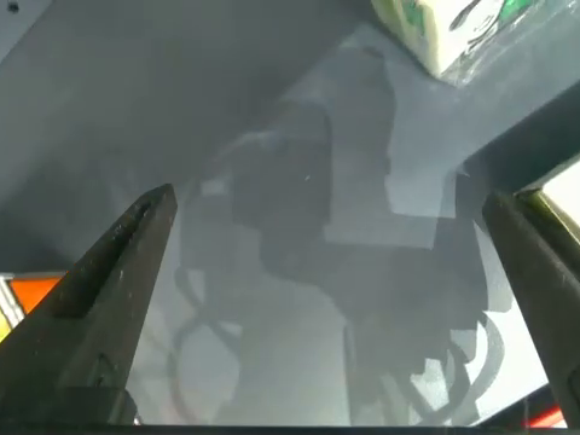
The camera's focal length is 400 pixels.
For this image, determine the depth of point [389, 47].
About 16.6 centimetres.

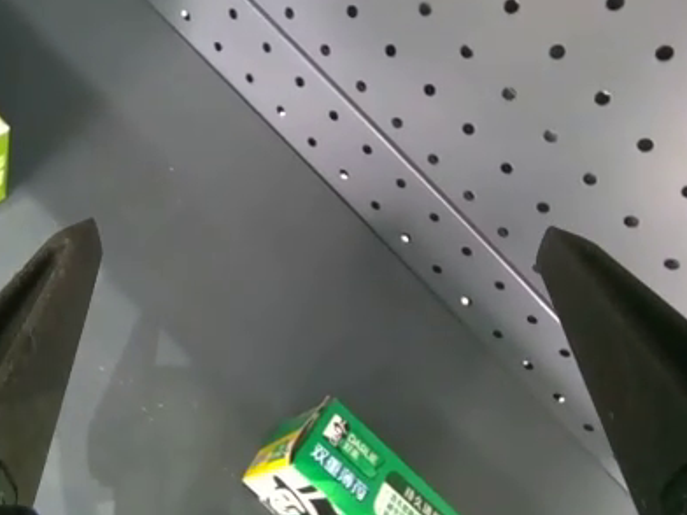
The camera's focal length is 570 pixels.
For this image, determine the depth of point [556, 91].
About 24.6 centimetres.

